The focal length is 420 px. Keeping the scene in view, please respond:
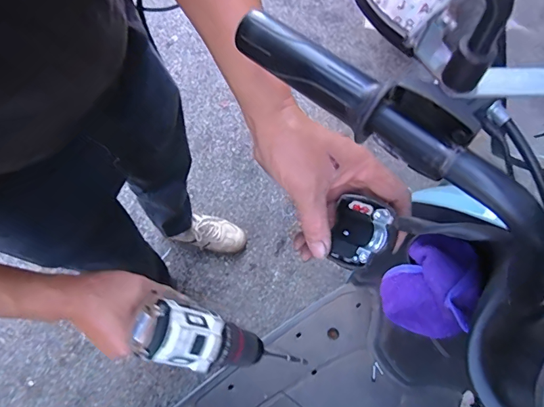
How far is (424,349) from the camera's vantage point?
33.92 inches

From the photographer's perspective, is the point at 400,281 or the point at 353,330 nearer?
the point at 400,281

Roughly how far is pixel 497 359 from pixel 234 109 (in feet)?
4.07

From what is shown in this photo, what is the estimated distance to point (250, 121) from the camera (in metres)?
0.35

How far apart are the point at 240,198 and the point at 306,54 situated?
42.58 inches

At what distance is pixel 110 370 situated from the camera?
45.96 inches

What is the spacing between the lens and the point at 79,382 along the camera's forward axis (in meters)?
1.16

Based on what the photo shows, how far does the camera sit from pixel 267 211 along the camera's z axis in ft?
4.37

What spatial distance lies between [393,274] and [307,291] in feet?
2.44

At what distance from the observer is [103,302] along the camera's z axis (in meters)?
0.42

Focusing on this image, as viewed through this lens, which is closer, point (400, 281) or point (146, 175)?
point (400, 281)

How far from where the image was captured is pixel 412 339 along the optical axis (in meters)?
0.87

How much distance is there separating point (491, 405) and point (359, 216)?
20.1cm

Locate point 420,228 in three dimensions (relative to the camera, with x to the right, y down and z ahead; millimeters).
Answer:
(110, 18, 311)

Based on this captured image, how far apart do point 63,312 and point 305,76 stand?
33.8 cm

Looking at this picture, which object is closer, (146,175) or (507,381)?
(507,381)

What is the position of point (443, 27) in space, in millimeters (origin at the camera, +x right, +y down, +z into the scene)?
(94, -97, 228)

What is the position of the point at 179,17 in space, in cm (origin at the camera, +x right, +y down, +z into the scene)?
(-35.1, -70.4, 157.7)

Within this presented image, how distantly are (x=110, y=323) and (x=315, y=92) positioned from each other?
0.31 metres

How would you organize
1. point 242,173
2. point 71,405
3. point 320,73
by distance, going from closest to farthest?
point 320,73 < point 71,405 < point 242,173

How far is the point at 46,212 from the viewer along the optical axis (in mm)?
584

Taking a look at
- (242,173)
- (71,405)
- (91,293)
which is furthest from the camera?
(242,173)

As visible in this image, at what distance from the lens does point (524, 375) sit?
0.32 metres
